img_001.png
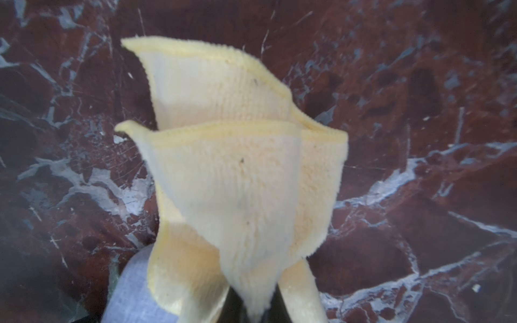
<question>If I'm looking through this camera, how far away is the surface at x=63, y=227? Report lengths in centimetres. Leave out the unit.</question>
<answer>13.2</answer>
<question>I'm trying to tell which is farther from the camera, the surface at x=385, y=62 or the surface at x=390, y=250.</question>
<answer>surface at x=390, y=250</answer>
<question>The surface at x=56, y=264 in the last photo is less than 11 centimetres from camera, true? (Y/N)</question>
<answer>N</answer>
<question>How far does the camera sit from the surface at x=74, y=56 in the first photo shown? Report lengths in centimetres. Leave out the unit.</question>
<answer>9.9</answer>
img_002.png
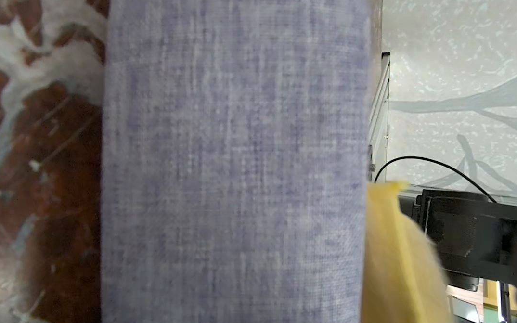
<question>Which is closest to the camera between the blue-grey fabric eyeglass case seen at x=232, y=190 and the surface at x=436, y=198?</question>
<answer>blue-grey fabric eyeglass case seen at x=232, y=190</answer>
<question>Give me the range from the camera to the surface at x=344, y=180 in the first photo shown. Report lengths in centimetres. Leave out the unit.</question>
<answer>11.6</answer>
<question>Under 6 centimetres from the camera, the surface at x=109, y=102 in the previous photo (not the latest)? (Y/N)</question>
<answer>N</answer>
